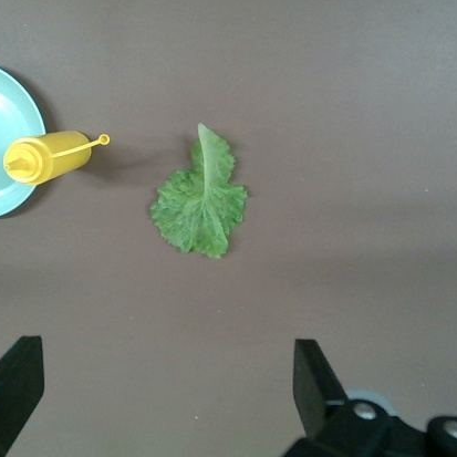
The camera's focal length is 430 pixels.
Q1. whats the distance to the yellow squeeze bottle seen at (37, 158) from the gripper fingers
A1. ~29.1 cm

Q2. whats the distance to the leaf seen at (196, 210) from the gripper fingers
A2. ~38.8 cm

